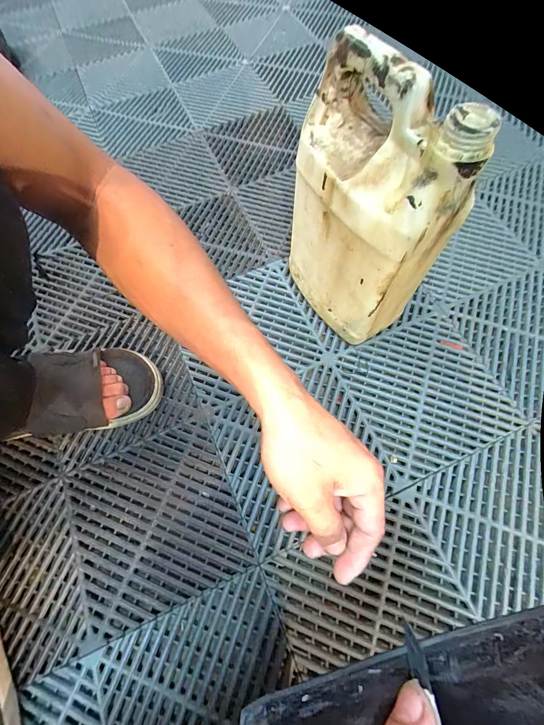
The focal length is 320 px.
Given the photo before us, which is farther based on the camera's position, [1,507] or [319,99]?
[1,507]

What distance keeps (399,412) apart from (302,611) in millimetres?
268

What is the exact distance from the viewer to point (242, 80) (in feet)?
2.872

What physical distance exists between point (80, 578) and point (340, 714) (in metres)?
0.340

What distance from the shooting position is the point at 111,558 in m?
0.391

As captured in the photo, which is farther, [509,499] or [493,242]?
[493,242]

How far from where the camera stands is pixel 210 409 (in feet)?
1.499

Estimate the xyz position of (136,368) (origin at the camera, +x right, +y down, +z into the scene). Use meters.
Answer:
(-0.192, 0.008, 0.454)

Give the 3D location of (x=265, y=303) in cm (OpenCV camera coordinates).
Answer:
(-1.1, -9.6, 52.1)

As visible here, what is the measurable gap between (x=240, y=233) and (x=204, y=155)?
0.262m

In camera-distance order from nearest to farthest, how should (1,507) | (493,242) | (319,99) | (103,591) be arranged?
(319,99), (103,591), (1,507), (493,242)

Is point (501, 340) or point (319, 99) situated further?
point (501, 340)

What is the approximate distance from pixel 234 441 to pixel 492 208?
601mm

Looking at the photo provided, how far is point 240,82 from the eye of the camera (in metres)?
0.878

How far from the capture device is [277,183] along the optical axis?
637mm

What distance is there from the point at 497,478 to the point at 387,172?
1.276 feet

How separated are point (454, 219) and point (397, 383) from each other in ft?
0.774

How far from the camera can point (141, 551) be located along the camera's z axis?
1.288 ft

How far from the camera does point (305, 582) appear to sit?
371mm

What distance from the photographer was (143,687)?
0.345 m

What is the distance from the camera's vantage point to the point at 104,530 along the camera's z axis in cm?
40.4

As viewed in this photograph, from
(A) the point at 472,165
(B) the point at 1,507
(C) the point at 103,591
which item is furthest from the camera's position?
(B) the point at 1,507

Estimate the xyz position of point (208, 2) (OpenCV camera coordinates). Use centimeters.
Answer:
(-21.6, -122.3, 109.2)
